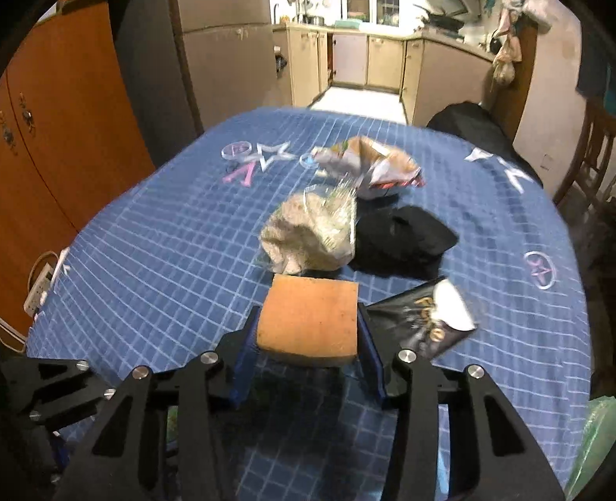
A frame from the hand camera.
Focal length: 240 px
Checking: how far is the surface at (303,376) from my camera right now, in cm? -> Maybe 12.5 centimetres.
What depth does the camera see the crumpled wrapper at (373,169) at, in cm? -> About 17.3 centimetres from the camera.
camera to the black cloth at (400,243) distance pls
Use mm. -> Depth: 144 millimetres.
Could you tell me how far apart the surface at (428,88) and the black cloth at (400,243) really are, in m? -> Looks like 1.497 metres.
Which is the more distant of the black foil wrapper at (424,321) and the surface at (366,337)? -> The black foil wrapper at (424,321), by depth.
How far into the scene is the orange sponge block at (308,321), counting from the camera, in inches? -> That's 4.0 inches.
